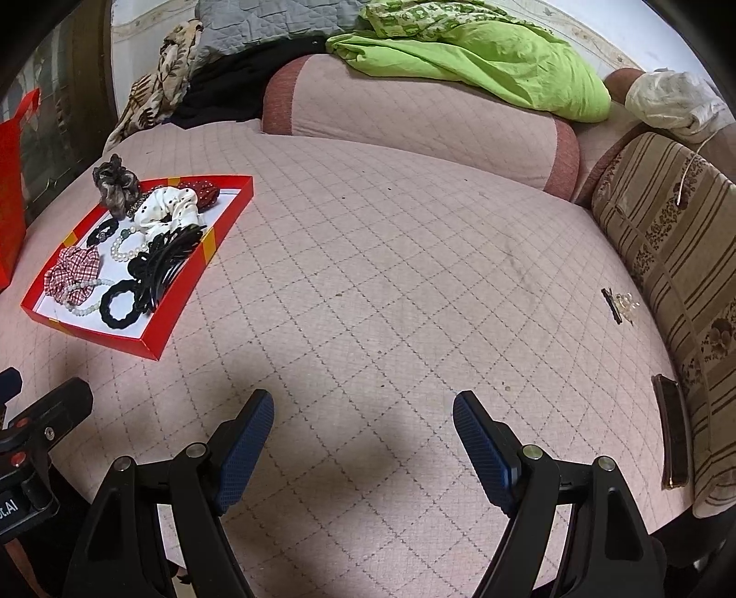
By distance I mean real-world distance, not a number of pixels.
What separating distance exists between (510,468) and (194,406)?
7.61 inches

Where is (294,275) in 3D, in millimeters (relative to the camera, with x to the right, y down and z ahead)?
(-65, -40, 261)

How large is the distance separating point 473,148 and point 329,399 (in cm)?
60.7

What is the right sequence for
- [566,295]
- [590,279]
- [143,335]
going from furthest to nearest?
[590,279] → [566,295] → [143,335]

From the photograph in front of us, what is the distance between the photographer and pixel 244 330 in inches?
8.45

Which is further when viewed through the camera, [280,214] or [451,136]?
[451,136]

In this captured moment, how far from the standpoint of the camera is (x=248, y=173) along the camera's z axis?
38.3 centimetres

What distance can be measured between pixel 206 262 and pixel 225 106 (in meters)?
0.624

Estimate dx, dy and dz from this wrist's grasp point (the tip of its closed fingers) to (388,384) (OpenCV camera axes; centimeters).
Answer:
(1.8, 1.3, 7.5)

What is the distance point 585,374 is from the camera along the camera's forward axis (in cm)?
22.3

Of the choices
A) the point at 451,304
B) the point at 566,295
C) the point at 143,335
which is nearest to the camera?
the point at 143,335

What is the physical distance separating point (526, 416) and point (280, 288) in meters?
0.242

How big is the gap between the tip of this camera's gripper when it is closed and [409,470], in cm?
7.9

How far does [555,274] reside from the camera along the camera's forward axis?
31.9 centimetres

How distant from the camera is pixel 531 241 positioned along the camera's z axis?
35.7cm

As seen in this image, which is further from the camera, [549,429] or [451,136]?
[451,136]

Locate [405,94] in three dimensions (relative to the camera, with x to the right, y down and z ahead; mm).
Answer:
(91, -482, 466)

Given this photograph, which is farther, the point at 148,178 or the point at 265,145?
the point at 265,145

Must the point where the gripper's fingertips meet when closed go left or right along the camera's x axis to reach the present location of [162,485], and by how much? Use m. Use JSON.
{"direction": "left", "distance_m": 0.056}

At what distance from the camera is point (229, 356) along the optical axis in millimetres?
198

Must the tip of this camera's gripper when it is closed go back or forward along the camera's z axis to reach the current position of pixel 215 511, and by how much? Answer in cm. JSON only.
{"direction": "back", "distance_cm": 7.8}

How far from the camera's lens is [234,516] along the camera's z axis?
0.132 metres

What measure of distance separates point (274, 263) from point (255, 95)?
61.5 centimetres

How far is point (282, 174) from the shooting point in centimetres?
38.7

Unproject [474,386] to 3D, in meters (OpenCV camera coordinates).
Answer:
(0.089, 0.055, 0.210)

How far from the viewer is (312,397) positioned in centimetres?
18.9

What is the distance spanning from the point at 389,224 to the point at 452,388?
8.36 inches
